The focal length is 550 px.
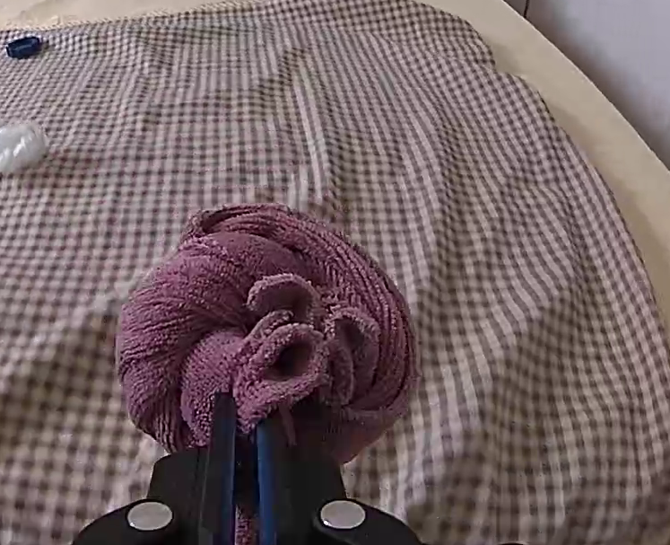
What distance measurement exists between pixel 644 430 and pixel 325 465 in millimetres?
324

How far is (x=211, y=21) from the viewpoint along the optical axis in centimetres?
75.9

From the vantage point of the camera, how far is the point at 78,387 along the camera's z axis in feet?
1.031

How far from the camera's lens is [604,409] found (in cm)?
33.7

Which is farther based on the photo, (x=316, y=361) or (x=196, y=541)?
(x=316, y=361)

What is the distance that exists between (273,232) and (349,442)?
0.196 feet

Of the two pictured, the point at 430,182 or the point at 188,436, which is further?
the point at 430,182

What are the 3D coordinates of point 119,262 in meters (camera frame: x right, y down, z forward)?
(-0.163, -0.007, 0.397)

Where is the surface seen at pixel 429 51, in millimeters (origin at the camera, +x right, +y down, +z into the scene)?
(139, -303, 720)

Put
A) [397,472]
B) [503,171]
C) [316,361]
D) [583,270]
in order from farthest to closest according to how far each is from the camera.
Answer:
[503,171] → [583,270] → [397,472] → [316,361]

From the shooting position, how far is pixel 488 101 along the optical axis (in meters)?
0.614

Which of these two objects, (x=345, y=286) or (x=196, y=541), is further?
(x=345, y=286)

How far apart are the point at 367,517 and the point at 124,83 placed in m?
0.638

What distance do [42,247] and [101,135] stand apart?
0.560 ft

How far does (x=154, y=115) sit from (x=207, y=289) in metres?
0.480

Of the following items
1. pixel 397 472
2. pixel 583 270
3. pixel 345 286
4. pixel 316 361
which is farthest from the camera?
pixel 583 270

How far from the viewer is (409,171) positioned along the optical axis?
1.694ft

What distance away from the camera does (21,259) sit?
15.25 inches

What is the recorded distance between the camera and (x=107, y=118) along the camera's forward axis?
0.544 m

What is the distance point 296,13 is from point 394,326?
2.482 feet

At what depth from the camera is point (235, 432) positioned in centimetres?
10.4

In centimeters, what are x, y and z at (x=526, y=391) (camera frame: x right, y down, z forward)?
(12.9, 7.7, 34.6)

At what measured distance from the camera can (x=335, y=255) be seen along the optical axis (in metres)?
0.146
